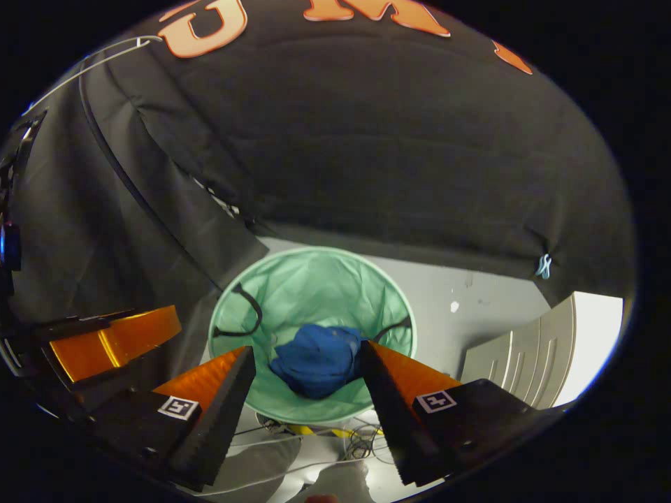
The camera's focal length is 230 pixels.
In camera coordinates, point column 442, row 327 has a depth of 93.0 centimetres.
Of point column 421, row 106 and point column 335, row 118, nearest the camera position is point column 421, row 106.
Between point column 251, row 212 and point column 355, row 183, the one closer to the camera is point column 355, row 183.
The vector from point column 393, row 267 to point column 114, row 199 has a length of 135.4 centimetres.
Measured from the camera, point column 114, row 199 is 49.8 centimetres away.
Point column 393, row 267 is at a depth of 121.0 centimetres.
